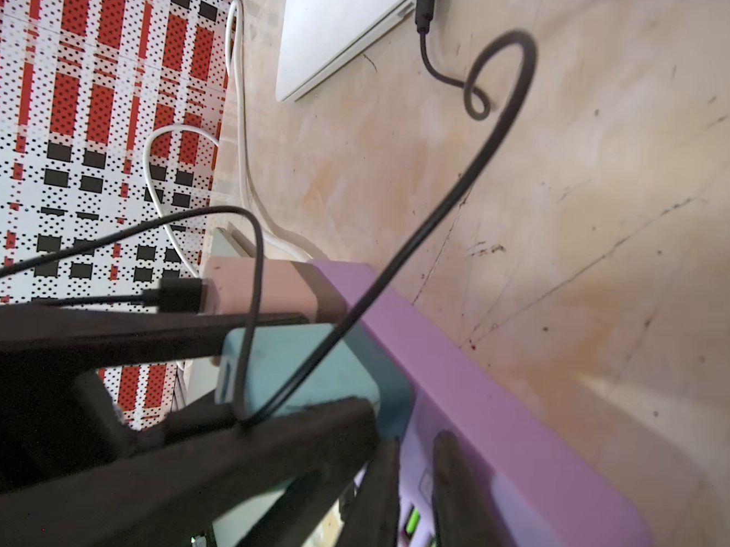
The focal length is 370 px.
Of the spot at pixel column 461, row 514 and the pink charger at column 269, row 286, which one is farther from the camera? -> the pink charger at column 269, row 286
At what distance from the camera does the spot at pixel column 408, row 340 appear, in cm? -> 13.7 centimeters
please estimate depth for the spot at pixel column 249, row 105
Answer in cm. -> 41.6 centimeters
